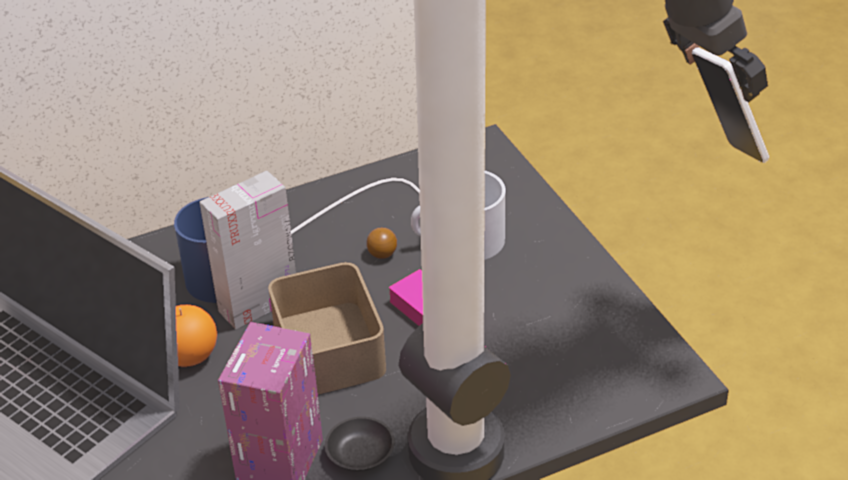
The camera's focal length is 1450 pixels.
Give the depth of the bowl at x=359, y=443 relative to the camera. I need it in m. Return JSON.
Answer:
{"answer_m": 1.64}
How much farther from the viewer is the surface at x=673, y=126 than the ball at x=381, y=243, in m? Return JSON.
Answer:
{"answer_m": 1.54}
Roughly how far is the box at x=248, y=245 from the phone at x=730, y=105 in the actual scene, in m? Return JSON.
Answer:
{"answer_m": 0.58}
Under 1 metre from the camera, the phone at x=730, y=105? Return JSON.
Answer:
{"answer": false}
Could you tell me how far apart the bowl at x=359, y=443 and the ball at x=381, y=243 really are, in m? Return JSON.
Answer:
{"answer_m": 0.31}
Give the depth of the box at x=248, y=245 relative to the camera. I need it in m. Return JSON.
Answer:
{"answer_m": 1.72}
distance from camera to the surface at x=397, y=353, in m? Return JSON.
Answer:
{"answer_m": 1.75}
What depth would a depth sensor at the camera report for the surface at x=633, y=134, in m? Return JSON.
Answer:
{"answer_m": 3.38}
